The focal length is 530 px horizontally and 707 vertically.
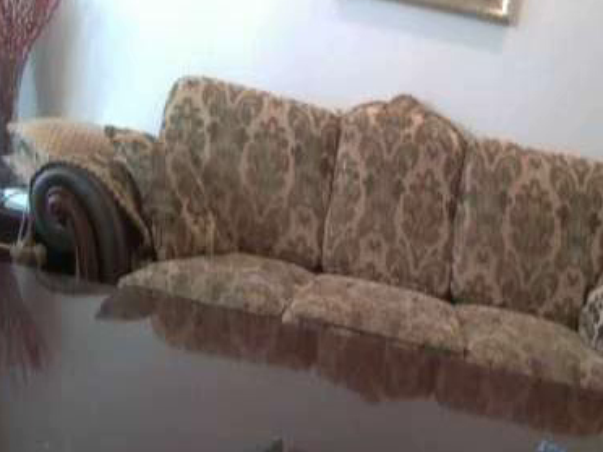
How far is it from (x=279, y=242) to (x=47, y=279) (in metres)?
1.033

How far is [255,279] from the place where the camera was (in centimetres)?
182.6

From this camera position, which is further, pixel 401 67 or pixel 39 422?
pixel 401 67

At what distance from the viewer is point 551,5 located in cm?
234.2

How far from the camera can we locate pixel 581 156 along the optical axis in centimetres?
233.0

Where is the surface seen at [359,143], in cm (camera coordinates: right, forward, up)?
(25.2, 227.3, 26.4)

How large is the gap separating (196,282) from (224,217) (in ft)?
1.817

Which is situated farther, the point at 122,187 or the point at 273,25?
the point at 273,25

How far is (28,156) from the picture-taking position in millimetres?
2332

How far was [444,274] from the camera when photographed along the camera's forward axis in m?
2.139

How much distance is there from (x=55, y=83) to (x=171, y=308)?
6.225 ft

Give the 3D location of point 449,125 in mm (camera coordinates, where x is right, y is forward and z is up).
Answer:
(649, 2264, 330)

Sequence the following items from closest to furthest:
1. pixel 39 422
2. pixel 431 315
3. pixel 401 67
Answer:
pixel 39 422, pixel 431 315, pixel 401 67

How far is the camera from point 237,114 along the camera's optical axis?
235.0 centimetres

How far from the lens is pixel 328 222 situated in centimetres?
225.4

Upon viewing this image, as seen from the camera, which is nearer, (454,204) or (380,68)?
(454,204)

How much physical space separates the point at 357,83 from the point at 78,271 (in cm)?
136.8

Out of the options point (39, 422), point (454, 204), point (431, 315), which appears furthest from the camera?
point (454, 204)

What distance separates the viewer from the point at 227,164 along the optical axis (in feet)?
7.630

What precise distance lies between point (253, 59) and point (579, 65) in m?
1.530

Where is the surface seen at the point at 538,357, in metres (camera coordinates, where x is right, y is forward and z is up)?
(0.741, 1.546, -0.305)

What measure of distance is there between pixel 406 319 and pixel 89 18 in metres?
2.004

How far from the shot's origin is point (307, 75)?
2.586 meters
